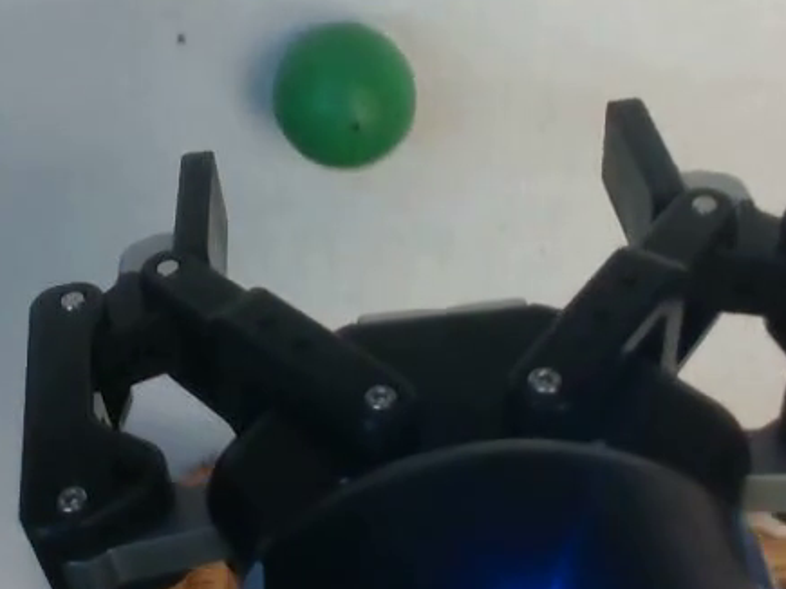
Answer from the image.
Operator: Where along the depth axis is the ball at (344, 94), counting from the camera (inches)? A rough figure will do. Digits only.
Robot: 13
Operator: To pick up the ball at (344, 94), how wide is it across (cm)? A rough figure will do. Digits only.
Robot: 4
